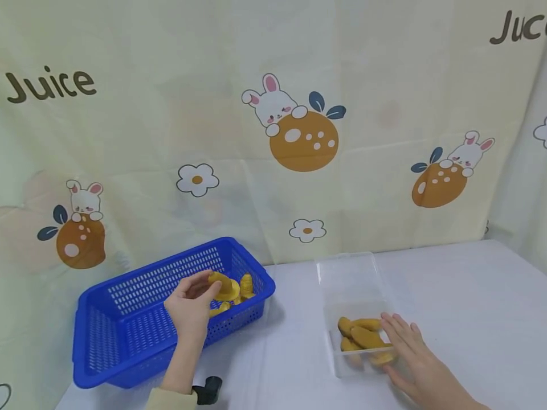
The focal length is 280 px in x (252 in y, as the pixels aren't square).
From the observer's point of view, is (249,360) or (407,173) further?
(407,173)

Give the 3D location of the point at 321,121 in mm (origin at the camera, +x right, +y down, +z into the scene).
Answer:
(91, -174, 520)

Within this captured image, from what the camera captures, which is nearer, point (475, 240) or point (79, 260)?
point (79, 260)

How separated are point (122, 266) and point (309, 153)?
0.569 m

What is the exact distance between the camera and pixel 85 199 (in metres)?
0.644

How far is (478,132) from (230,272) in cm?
68.6

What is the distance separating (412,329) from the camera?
0.440 meters

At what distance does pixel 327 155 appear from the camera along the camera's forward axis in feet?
1.819

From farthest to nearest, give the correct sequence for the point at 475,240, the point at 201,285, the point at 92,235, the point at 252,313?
1. the point at 475,240
2. the point at 92,235
3. the point at 252,313
4. the point at 201,285

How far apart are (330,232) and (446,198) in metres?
0.290

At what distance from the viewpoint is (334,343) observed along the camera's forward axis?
1.710 ft

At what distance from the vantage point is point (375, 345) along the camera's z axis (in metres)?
0.471

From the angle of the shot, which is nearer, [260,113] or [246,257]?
[260,113]

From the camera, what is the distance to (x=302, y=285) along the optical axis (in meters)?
0.679

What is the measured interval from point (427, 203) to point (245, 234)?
0.454 meters

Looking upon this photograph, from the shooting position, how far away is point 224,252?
29.36 inches

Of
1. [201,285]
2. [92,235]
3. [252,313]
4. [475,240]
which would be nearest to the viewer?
[201,285]

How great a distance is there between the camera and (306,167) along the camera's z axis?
57.6cm

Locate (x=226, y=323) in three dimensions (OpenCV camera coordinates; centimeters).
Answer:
(-8.8, 25.3, 54.4)

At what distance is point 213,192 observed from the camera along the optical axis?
0.655m

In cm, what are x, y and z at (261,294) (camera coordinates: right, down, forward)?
(-2.2, 19.5, 55.0)

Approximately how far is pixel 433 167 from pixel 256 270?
0.464m

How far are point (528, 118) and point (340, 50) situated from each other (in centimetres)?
51.8
